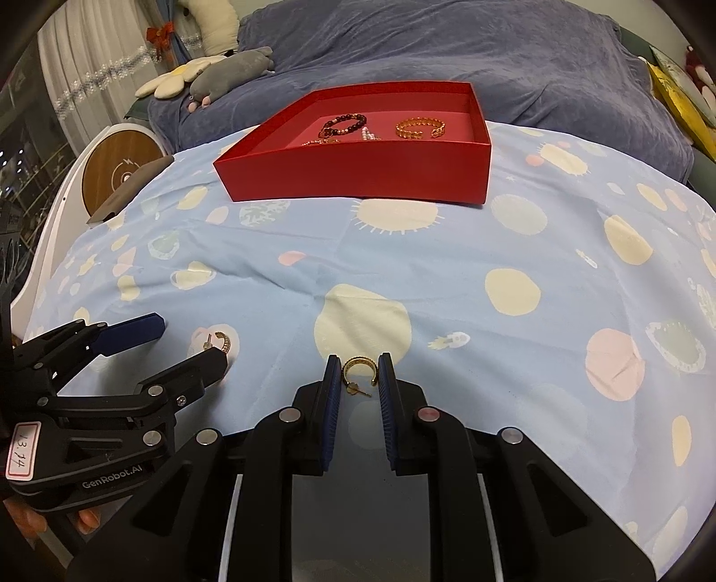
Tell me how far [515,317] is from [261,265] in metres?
0.16

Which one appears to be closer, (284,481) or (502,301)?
(284,481)

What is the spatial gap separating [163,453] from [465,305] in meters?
0.15

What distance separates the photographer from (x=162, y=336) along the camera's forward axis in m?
0.16

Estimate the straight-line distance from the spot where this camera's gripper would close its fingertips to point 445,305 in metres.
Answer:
0.05

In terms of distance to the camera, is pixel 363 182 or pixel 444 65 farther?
pixel 444 65

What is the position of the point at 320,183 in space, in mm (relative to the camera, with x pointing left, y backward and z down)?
(31, -210, -87)

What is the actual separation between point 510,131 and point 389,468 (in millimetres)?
373

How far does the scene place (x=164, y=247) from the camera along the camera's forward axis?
8.77 inches

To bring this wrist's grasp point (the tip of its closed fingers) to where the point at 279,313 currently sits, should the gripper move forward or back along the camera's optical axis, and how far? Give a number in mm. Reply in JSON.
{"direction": "forward", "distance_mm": 27}

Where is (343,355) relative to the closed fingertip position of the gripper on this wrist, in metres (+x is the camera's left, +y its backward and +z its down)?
(0.008, -0.005, -0.005)

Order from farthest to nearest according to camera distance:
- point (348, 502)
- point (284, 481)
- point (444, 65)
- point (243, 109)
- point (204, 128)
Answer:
point (204, 128)
point (243, 109)
point (444, 65)
point (348, 502)
point (284, 481)

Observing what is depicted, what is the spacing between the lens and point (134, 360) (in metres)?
0.15

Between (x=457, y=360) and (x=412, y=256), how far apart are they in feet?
0.23

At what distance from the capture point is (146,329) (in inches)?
5.74

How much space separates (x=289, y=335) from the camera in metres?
0.15

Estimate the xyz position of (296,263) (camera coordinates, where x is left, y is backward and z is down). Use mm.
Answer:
(38, -169, -17)

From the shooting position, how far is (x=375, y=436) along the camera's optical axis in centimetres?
10.8

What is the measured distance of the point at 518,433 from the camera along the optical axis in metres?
0.06

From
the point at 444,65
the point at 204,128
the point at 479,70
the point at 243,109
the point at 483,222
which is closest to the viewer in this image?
the point at 483,222

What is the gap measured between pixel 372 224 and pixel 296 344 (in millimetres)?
99

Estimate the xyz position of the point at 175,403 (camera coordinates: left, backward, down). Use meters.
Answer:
(0.077, -0.090, 0.047)

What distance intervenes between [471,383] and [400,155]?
147mm

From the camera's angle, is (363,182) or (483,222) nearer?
(483,222)

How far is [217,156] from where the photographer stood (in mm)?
356

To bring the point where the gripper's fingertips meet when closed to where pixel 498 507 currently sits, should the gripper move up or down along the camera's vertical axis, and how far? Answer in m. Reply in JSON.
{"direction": "down", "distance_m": 0.019}

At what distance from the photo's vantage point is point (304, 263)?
0.552 ft
